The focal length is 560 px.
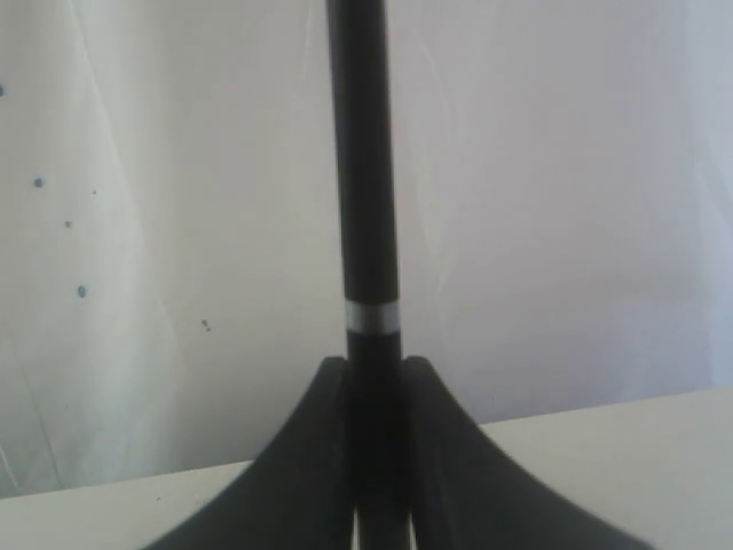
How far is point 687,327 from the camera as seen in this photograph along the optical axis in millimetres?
543

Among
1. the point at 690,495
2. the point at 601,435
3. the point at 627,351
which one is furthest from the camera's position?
the point at 627,351

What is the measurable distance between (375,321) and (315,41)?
0.410 m

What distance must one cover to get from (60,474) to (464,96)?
55.9 centimetres

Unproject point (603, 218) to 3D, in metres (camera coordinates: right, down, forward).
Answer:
(0.214, -0.030, 0.512)

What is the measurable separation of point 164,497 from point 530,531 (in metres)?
0.464

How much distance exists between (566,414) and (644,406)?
6.2cm

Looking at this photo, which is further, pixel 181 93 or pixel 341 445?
pixel 181 93

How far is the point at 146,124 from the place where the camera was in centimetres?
48.3

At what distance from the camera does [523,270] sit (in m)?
0.524

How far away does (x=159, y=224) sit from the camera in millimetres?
508

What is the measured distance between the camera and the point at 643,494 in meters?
0.377

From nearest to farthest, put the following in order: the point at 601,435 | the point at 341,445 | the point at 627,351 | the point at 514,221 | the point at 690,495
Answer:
the point at 341,445 < the point at 690,495 < the point at 601,435 < the point at 514,221 < the point at 627,351

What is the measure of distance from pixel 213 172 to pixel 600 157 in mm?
338

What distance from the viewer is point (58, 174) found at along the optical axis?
50.4 cm

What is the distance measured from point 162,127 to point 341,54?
0.437 m

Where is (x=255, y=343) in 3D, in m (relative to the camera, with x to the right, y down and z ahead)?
(-0.103, 0.087, 0.533)

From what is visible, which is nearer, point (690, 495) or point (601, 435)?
point (690, 495)

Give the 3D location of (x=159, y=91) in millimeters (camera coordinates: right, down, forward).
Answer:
(-171, -134, 474)

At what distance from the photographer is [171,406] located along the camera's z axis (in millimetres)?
553

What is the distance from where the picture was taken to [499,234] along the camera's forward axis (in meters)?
0.513

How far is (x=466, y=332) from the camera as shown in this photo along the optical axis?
0.542 meters

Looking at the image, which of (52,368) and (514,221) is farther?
(52,368)
